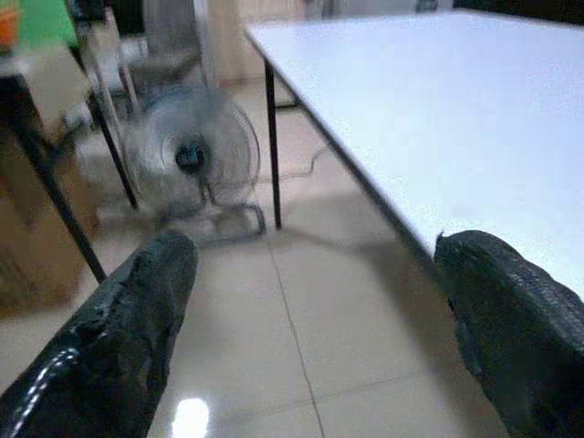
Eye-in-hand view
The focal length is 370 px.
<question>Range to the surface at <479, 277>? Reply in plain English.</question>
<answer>The camera is separated from the surface at <479, 277> by 3 in.</answer>
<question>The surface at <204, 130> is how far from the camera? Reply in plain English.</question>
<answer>Measured from the camera, the surface at <204, 130> is 47 in away.</answer>
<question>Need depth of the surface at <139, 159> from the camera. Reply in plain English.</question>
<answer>The z-distance from the camera to the surface at <139, 159> is 48 in.</answer>
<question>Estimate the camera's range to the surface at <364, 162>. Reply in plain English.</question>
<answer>The camera sees the surface at <364, 162> at a depth of 12 in.</answer>
